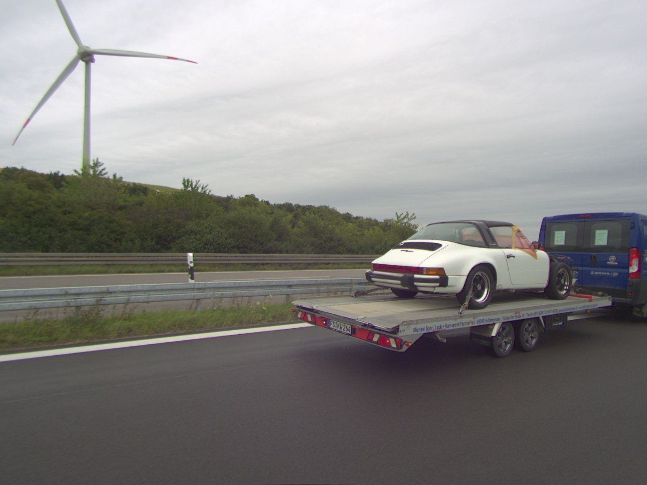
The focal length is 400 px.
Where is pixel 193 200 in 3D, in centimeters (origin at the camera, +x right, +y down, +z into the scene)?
(-938, -290, 2850)

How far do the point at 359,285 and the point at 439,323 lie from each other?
3.59 ft

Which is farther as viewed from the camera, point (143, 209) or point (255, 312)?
point (143, 209)

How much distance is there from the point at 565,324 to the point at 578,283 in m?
0.80

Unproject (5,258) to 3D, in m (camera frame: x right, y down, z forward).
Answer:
(-13.41, 0.62, 16.32)

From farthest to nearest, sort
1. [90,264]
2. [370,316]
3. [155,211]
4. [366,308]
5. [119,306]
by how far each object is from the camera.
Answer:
1. [155,211]
2. [90,264]
3. [119,306]
4. [366,308]
5. [370,316]

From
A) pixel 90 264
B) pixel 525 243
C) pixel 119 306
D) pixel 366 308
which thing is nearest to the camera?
pixel 366 308

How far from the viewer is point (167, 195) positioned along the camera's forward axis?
99.4 ft

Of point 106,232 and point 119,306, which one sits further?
point 106,232

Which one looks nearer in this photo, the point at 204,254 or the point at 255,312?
the point at 255,312

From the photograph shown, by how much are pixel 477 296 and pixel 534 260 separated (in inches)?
101

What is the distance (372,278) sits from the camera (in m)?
4.64

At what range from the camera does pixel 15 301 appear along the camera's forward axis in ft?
19.2

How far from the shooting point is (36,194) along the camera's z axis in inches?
846

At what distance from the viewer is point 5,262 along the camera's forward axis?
1649 centimetres

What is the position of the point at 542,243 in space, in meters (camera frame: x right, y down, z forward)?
(4.46, 0.01, 8.30)

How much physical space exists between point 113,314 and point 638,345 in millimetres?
8427

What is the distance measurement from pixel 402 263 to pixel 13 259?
18321 mm

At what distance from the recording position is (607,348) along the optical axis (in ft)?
19.6

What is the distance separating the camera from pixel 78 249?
59.4 feet

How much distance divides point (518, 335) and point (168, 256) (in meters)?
17.6

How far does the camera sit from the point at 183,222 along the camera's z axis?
2470cm

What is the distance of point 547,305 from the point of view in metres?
6.16
